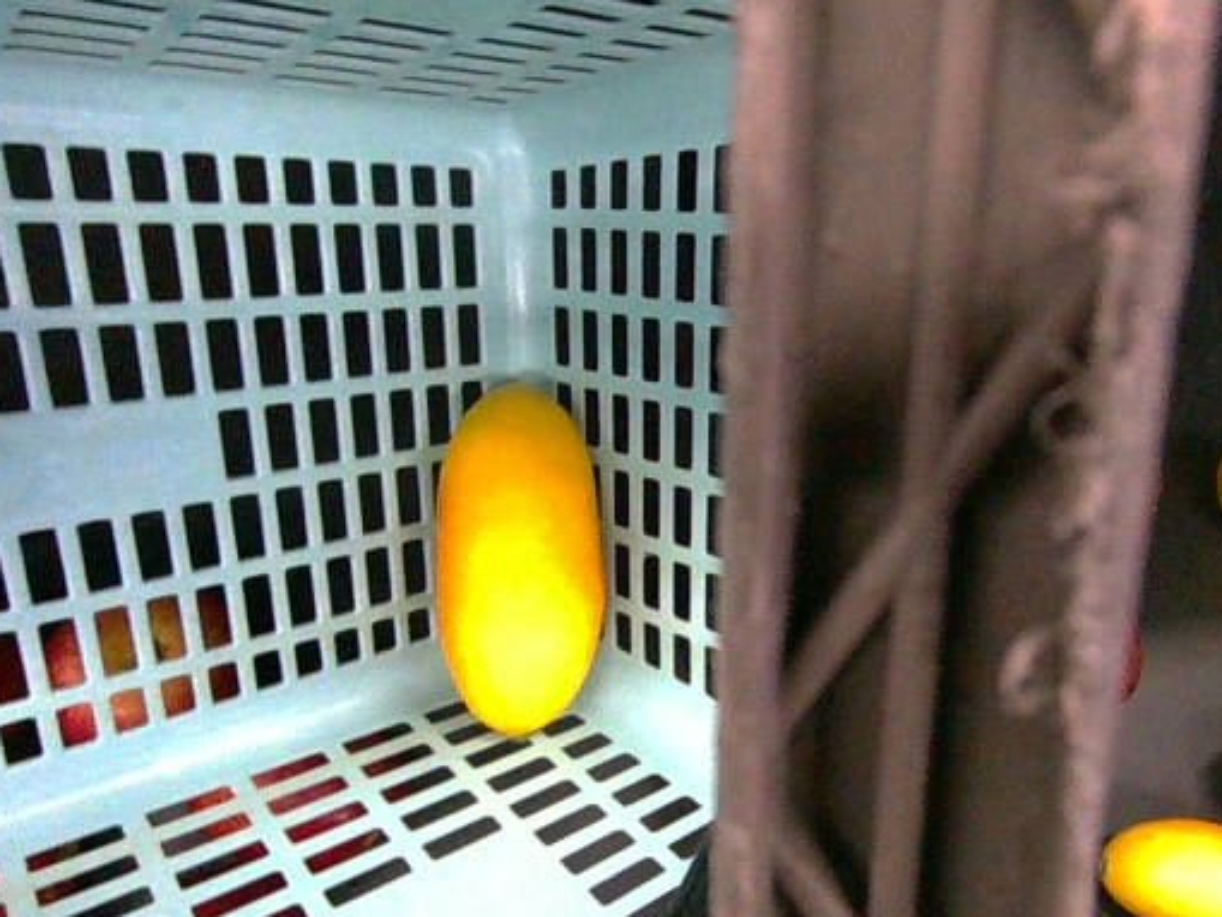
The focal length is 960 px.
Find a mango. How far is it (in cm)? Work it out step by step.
Location: (519, 560)
Endpoints: (520, 382), (520, 735)
Size in the image = 735 - 382 = 353 px
Actual size ≈ 11.4 cm
Depth = focal length · actual size / size in the image = 960 · 11.4 / 353 = 31.0 cm
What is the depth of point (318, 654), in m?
0.321
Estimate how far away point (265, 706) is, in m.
0.307
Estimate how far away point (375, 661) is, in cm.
32.8
